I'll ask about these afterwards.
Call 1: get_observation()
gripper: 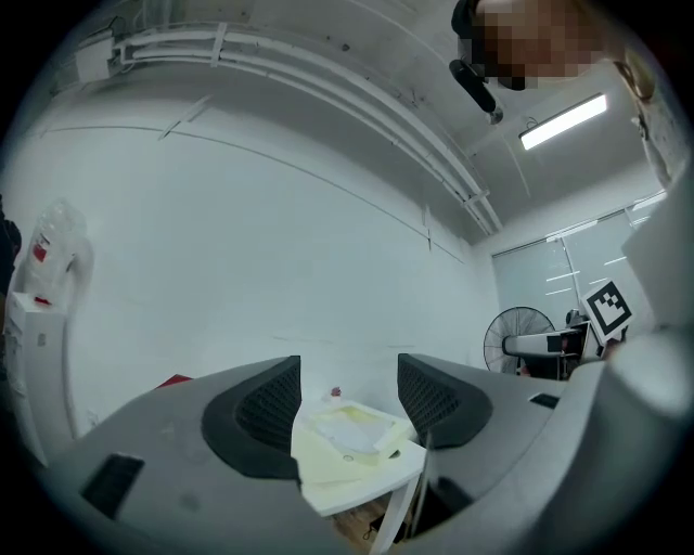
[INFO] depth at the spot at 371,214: 1.3 m
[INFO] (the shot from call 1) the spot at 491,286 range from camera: 2.1 m
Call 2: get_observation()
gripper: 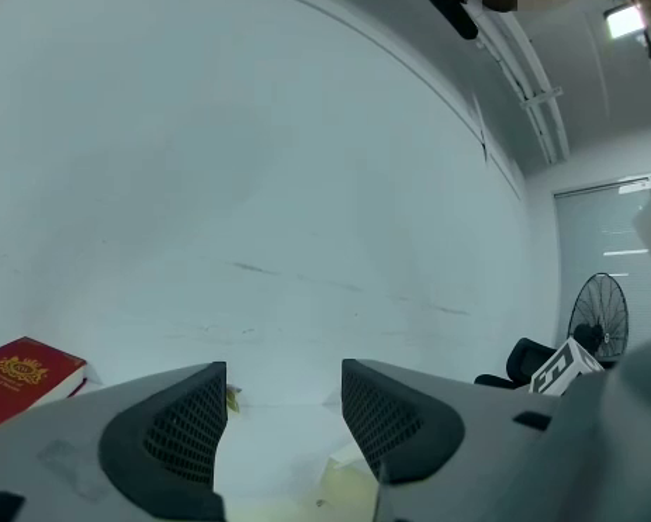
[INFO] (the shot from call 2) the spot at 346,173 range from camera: 0.6 m
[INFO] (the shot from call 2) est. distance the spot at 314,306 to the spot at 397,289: 0.3 m
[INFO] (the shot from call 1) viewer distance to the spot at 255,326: 0.7 m
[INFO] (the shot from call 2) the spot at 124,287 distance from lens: 0.3 m
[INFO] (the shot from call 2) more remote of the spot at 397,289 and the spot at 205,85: the spot at 397,289
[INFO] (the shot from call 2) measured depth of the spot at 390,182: 0.6 m
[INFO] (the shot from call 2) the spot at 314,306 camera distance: 0.5 m
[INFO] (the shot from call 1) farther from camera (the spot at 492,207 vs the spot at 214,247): the spot at 492,207
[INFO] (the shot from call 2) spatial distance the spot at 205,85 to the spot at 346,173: 0.4 m
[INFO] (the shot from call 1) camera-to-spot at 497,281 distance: 2.0 m
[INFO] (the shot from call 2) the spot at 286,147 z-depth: 0.5 m
